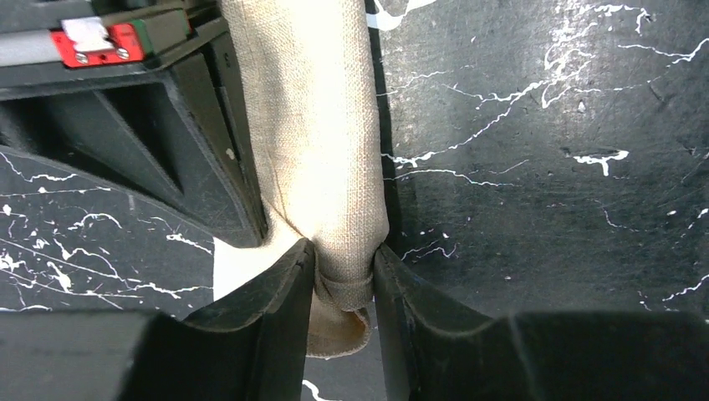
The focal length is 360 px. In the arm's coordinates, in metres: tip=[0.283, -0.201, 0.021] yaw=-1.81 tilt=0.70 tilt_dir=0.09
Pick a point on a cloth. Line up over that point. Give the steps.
Cloth: pixel (301, 41)
Going straight down, the gripper lands at: (342, 246)
Offset right in the image ≈ -0.017 m
Offset up in the image ≈ 0.080 m
Image right, in the arm's axes = (cos(yaw), sin(yaw)) = (cos(-1.81), sin(-1.81)) = (-0.237, -0.972)
Image up, in the arm's axes = (-sin(yaw), cos(yaw)) = (0.972, -0.237)
Move = offset right × image right + offset up × image up = -0.017 × (-0.237, -0.972) + 0.080 × (0.972, -0.237) = (0.082, -0.002) m
Goal = tip + move = (0.283, -0.201) + (0.082, -0.002) = (0.365, -0.203) m
Distance to move = √(0.082² + (-0.002)²) = 0.082 m
Lined up before moving (within 0.02 m)? 0.082 ≥ 0.02, so no
